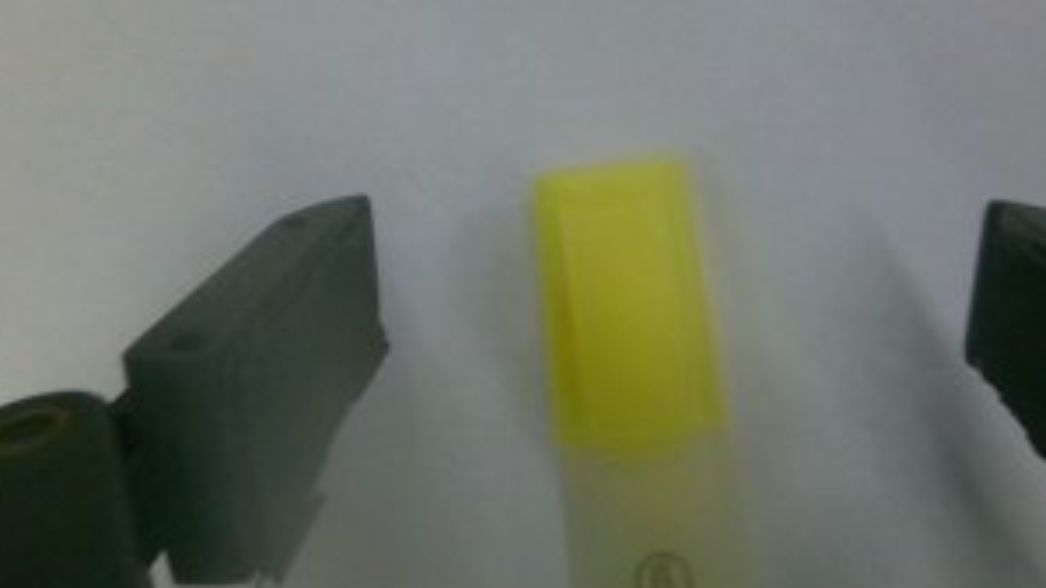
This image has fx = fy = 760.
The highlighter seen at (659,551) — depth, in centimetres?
around 11.1 centimetres
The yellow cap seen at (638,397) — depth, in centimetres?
around 10.5 centimetres
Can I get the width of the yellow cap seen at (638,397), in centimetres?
around 2.4 centimetres
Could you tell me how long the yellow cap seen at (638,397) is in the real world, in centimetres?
around 4.1 centimetres
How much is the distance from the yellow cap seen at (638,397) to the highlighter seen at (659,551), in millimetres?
around 25 millimetres
